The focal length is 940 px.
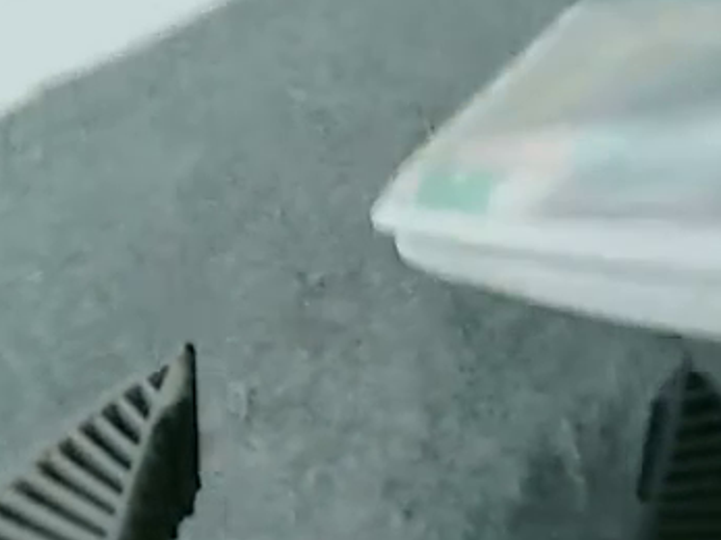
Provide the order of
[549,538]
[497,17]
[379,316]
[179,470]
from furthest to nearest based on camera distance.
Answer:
[497,17] → [379,316] → [549,538] → [179,470]

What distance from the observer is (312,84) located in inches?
14.77

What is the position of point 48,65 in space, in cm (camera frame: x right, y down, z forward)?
(-17.3, -11.3, 50.4)

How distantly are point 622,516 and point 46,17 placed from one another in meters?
0.391

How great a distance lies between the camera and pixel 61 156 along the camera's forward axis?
41.2 centimetres

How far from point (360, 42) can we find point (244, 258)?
0.349 feet

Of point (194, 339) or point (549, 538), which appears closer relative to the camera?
point (549, 538)

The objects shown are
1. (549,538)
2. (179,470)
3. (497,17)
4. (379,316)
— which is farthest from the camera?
(497,17)

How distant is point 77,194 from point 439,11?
0.556 ft

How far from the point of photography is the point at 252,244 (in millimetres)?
339

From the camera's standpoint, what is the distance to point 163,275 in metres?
0.348

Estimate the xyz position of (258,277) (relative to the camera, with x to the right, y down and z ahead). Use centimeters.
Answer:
(-3.6, 0.3, 32.8)

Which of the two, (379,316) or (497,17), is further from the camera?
(497,17)

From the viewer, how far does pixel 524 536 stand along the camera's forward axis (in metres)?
0.245

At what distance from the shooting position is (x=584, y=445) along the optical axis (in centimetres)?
25.2

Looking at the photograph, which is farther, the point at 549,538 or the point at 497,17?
the point at 497,17

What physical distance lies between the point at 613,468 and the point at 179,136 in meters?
0.227

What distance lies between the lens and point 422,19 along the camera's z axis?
0.371 meters

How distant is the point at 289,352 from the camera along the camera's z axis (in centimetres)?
30.4

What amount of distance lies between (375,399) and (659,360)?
80 mm

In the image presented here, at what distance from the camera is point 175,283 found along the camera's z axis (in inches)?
13.47

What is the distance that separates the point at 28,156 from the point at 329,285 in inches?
7.44

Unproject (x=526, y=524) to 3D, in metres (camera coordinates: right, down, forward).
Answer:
(0.042, 0.064, 0.247)
